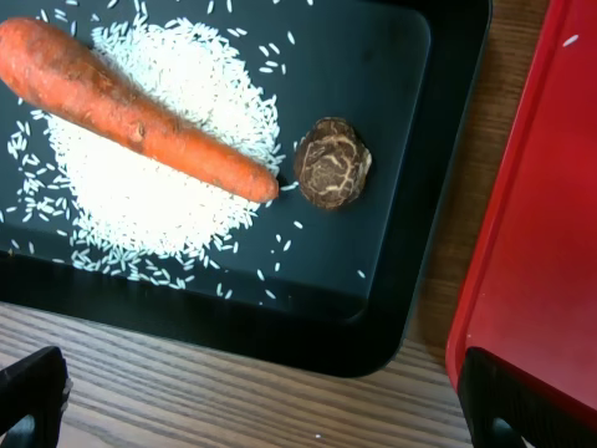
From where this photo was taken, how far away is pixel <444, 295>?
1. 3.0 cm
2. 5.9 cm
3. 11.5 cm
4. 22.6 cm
4
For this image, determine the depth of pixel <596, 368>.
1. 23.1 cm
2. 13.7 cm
1
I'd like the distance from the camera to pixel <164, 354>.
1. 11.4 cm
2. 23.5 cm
2
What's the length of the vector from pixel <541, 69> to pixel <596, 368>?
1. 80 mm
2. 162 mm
2
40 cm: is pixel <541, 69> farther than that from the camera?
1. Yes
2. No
2
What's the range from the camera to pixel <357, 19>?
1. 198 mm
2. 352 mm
1
